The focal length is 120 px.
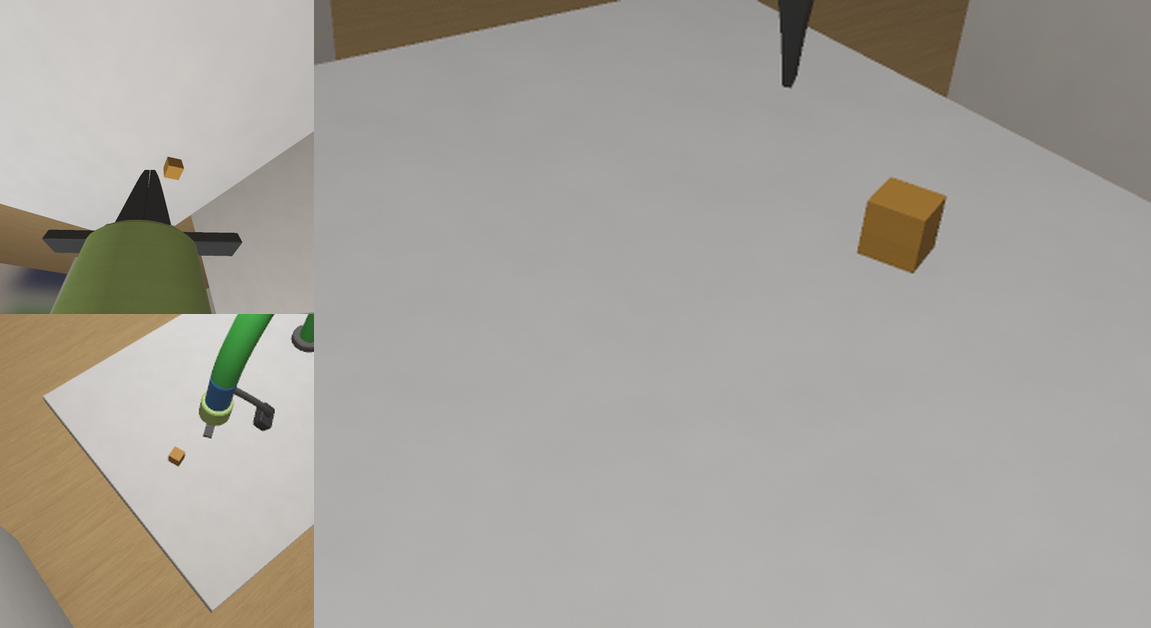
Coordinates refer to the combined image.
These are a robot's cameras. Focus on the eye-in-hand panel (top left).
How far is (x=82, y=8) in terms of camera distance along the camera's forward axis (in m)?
0.140

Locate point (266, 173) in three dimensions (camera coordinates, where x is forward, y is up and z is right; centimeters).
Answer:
(55.8, -7.9, 50.3)

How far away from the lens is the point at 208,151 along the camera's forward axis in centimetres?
24.6

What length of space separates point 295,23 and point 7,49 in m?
0.365

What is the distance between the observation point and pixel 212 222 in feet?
2.163

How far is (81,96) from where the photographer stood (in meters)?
0.189

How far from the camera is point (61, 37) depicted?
6.02 inches

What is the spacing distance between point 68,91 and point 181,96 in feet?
0.568

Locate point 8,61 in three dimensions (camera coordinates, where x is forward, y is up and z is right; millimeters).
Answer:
(165, 130, -202)

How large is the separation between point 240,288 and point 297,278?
187 millimetres

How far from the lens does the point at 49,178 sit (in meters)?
0.282

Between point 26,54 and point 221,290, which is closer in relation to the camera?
point 26,54

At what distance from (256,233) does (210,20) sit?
26.29 inches

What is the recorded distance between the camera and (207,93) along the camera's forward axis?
188 millimetres

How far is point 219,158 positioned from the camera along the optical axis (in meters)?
0.255

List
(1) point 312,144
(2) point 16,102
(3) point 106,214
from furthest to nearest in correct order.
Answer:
(1) point 312,144
(3) point 106,214
(2) point 16,102

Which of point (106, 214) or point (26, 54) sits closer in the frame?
point (26, 54)
